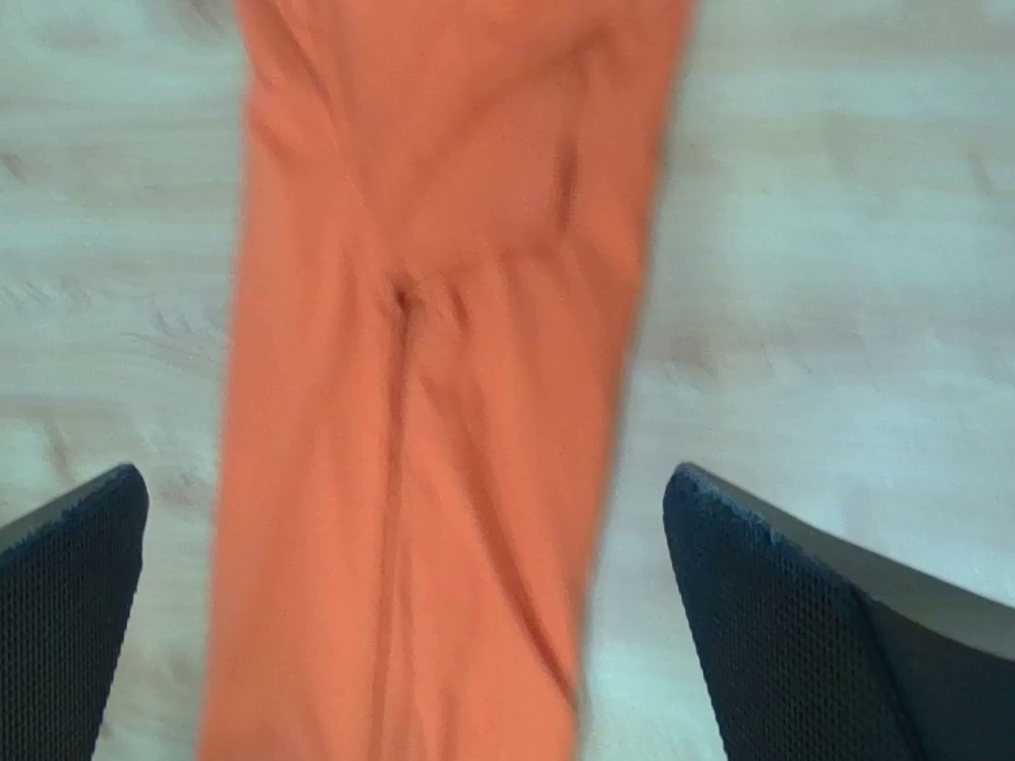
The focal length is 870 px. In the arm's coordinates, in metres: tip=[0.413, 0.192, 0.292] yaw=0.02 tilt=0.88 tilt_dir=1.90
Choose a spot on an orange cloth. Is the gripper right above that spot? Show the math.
Orange cloth: at (462, 23)
Going straight down, the gripper lands at: (626, 371)
Offset right in the image: about -0.078 m
Offset up in the image: about 0.169 m
Image right, in the arm's axes = (cos(yaw), sin(yaw)) = (cos(0.02), sin(0.02)) = (1.000, 0.020)
Image up, in the arm's axes = (-sin(yaw), cos(yaw)) = (-0.020, 1.000)
Move = offset right * image right + offset up * image up = -0.078 * (1.000, 0.020) + 0.169 * (-0.020, 1.000) = (-0.081, 0.167) m
Goal = tip + move = (0.413, 0.192) + (-0.081, 0.167) = (0.332, 0.359) m
Length of the move = sqrt((-0.081)^2 + 0.167^2) = 0.186 m
Lined up (within 0.02 m)? 0.186 >= 0.02, so no
